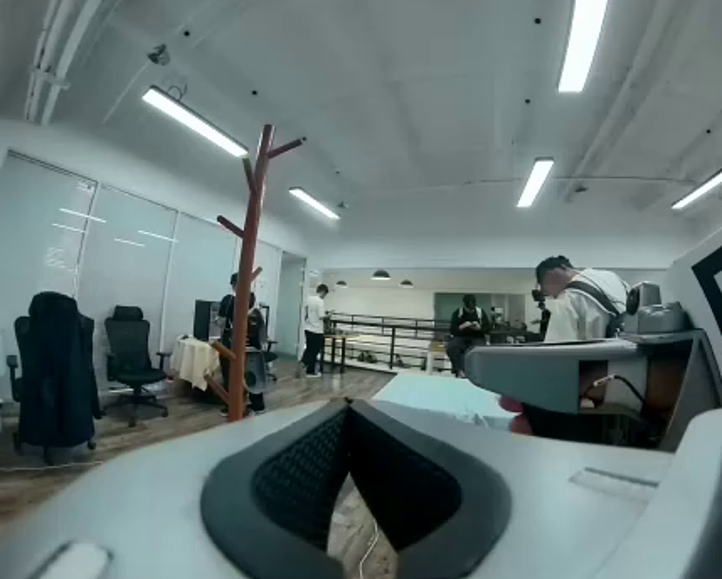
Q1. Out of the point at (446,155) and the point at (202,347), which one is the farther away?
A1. the point at (446,155)

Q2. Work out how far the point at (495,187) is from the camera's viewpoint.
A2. roughly 14.2ft

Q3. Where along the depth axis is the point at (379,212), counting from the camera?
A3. roughly 16.9ft

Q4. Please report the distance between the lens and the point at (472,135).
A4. roughly 9.8ft

